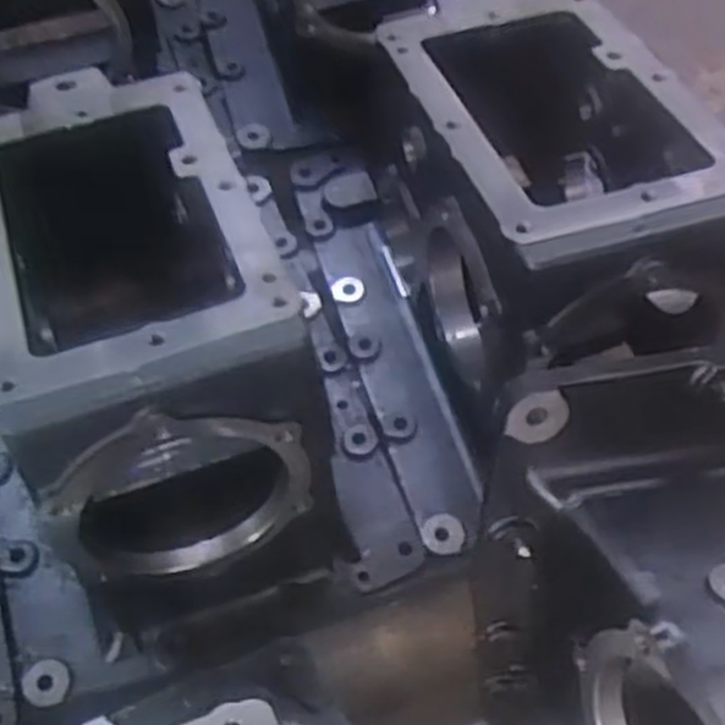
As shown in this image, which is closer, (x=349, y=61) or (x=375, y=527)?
(x=375, y=527)

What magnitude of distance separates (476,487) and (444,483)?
2.3 centimetres

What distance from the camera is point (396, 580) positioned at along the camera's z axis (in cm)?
64.5

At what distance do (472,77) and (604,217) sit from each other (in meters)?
0.234

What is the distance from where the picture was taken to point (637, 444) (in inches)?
18.31

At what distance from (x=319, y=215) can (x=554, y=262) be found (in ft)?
1.070

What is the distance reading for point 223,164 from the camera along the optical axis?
1.906ft

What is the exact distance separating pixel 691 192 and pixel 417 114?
0.187 m

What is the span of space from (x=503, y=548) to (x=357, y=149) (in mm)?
465

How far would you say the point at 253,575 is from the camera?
62.9 centimetres

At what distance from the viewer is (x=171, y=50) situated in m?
0.886

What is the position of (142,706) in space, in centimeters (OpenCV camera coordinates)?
(-14.2, 22.2, 59.6)

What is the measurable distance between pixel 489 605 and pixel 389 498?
0.163m

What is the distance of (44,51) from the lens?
895 mm

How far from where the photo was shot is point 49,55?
2.938ft

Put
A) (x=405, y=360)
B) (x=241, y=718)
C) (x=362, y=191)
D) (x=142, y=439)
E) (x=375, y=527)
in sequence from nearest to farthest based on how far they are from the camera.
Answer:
(x=241, y=718) < (x=142, y=439) < (x=375, y=527) < (x=405, y=360) < (x=362, y=191)

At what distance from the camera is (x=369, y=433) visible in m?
0.701

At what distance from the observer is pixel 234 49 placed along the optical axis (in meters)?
0.901

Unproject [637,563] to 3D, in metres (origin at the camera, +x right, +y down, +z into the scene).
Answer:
(0.128, 0.093, 0.432)

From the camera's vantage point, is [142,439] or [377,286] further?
[377,286]

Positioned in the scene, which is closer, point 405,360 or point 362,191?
point 405,360

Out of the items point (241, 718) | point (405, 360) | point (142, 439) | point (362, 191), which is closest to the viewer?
point (241, 718)

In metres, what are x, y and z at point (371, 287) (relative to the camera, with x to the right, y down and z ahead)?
(0.007, -0.061, 0.766)
